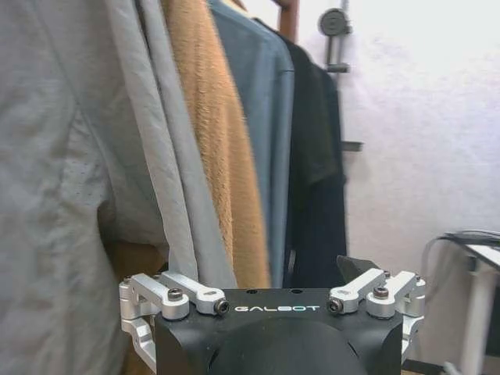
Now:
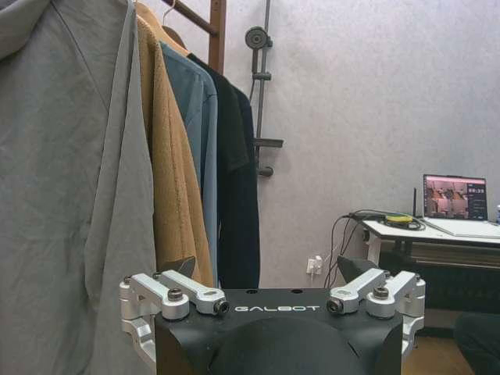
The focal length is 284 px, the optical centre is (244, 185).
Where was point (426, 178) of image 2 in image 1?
out of view
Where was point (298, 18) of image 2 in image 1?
out of view
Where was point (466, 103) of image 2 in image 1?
out of view
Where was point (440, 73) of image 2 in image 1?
out of view
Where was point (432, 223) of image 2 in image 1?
out of view
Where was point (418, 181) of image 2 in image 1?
out of view
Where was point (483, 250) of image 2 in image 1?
out of view
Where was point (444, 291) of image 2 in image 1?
out of view
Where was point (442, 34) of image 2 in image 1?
out of view
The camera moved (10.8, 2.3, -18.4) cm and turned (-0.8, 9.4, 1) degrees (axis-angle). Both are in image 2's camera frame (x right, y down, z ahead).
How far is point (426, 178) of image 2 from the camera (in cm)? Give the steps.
Match in image 1: out of view, so can't triangulate
Depth ≈ 144.1 cm
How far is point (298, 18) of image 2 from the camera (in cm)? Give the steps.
Match in image 1: out of view, so can't triangulate
Depth ≈ 155.8 cm
